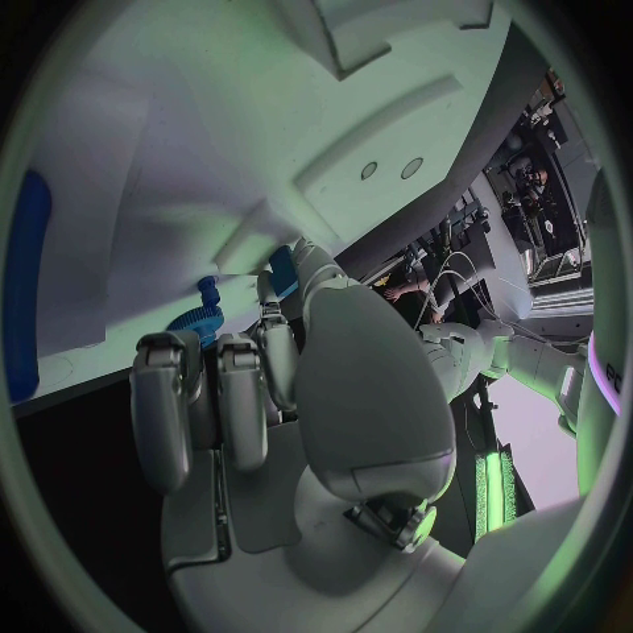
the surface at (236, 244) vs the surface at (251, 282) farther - the surface at (251, 282)
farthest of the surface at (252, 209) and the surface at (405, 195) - the surface at (405, 195)
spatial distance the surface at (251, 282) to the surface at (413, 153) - 17 centimetres
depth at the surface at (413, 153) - 9 centimetres
